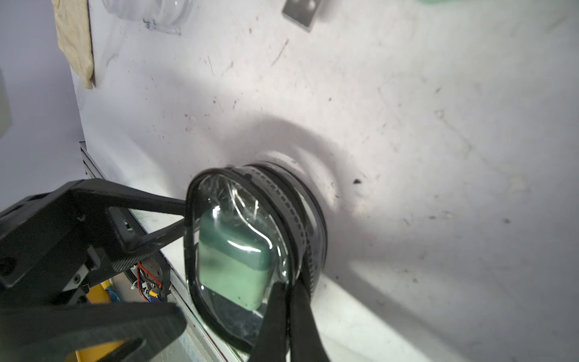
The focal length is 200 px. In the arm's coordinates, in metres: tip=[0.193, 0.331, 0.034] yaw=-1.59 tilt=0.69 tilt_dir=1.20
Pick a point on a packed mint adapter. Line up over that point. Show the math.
Packed mint adapter: at (235, 260)
Where the gripper would land: (311, 267)
Error right in the picture ~ -0.024 m
Error up in the picture ~ 0.012 m
Picture right, in the arm's axes = (cos(yaw), sin(yaw)) = (cos(-1.59), sin(-1.59)) = (-0.019, -1.000)
Picture up, in the arm's axes = (-sin(yaw), cos(yaw)) = (1.000, -0.019)
Move = error right * picture right + error up * picture up = -0.024 * (-0.019, -1.000) + 0.012 * (1.000, -0.019) = (0.012, 0.024) m
New position = tip + move = (0.193, 0.331) + (0.012, 0.024) = (0.205, 0.355) m
Distance to move = sqrt(0.012**2 + 0.024**2) = 0.027 m
Lined up already (within 0.02 m)? 0.027 >= 0.02, so no
